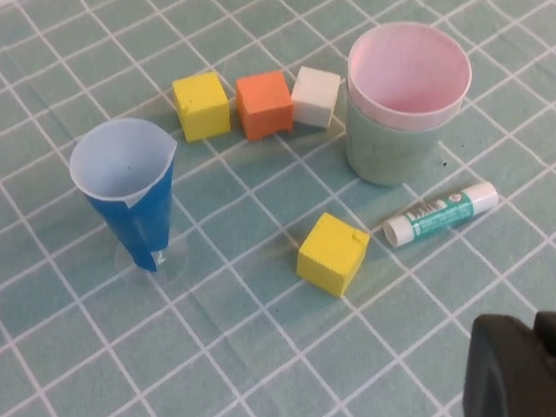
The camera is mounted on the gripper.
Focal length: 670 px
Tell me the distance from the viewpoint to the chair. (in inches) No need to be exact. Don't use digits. No chair in this image.
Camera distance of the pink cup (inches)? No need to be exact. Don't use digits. Eighteen inches.
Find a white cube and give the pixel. x=316, y=98
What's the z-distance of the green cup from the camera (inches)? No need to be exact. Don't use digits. Seventeen inches.
